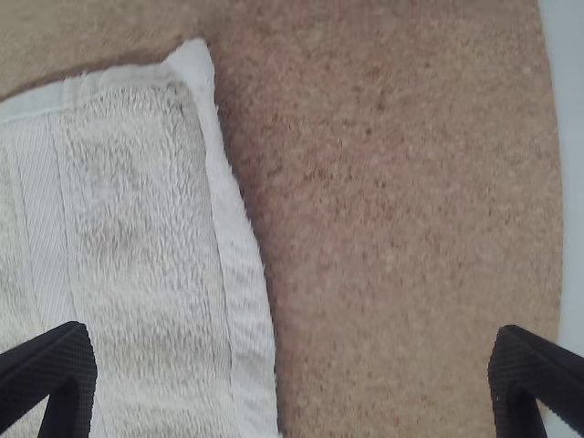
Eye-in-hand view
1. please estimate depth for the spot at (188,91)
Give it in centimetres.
14.1 centimeters
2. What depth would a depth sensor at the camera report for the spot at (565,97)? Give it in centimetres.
13.7 centimeters
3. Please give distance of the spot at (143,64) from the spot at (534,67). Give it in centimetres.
12.3 centimeters
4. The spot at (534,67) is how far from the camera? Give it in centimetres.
13.4 centimeters
